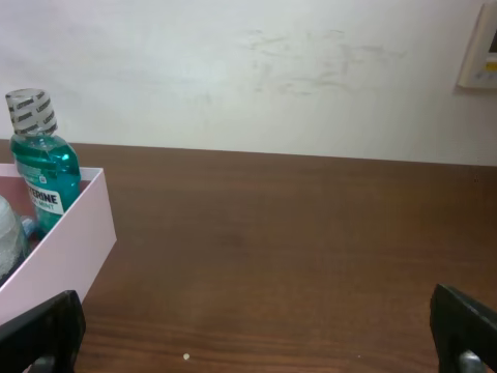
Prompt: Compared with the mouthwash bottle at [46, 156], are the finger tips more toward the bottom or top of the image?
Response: bottom

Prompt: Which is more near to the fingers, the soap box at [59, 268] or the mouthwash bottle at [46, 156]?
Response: the soap box

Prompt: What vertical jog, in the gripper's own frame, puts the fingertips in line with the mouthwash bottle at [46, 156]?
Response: down: 2.8 cm

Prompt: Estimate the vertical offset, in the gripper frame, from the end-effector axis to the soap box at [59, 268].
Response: down: 10.2 cm

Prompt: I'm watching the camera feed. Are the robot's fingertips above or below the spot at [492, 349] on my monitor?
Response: above

